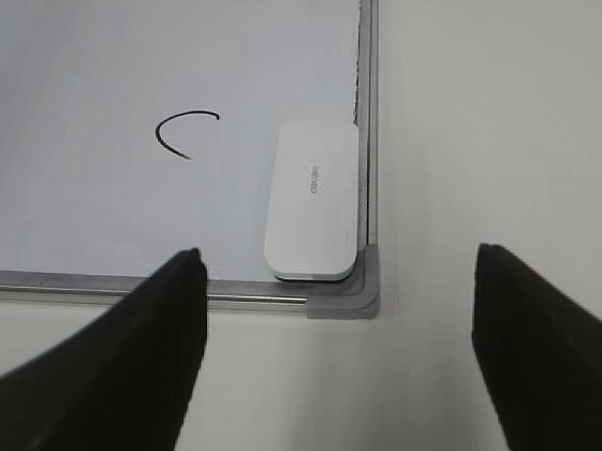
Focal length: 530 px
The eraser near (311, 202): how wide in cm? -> 6.6
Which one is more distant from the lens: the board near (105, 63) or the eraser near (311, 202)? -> board
